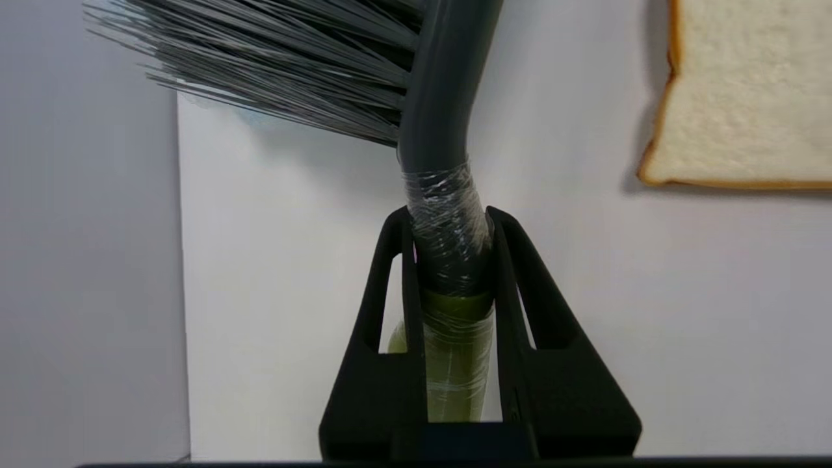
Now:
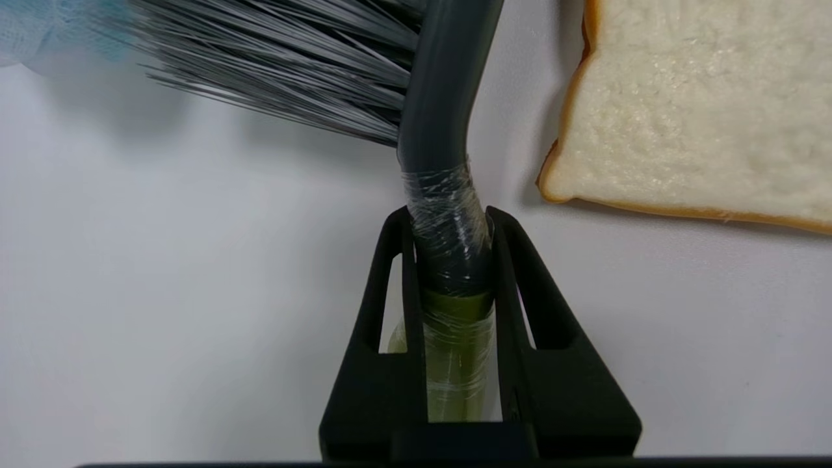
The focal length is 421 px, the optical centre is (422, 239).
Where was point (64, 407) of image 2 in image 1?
[249, 375]
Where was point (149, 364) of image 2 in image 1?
[319, 337]
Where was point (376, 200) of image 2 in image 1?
[507, 196]
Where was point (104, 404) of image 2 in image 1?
[281, 371]
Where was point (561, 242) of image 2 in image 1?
[659, 218]
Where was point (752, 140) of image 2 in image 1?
[811, 126]
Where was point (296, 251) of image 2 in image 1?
hidden
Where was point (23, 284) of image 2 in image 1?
[224, 279]
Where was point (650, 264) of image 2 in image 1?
[736, 231]
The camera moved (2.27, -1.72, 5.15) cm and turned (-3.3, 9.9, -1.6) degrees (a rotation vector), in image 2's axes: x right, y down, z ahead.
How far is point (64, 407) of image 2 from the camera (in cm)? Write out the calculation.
In image 1: (249, 375)
Lens distortion: small
Corrected for the turn = (249, 375) rotated by (3.3, -9.9, 1.6) degrees = (157, 354)
Shift in x = 157 - 64 = 93 px
Pixels from centre = 157 - 422 = -265 px
Depth = (focal length * move right - pixels from centre * move ahead) / shift = (421 * 2.27 - (-265) * 5.15) / 93 = (955.67 - (-1364.75)) / 93 = 2320.42 / 93 = 25.0 cm
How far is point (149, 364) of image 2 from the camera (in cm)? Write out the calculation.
In image 1: (319, 337)
Lens distortion: small
Corrected for the turn = (319, 337) rotated by (3.3, -9.9, 1.6) degrees = (237, 313)
Shift in x = 237 - 149 = 88 px
Pixels from centre = 237 - 422 = -185 px
Depth = (focal length * move right - pixels from centre * move ahead) / shift = (421 * 2.27 - (-185) * 5.15) / 88 = (955.67 - (-952.75)) / 88 = 1908.42 / 88 = 21.7 cm
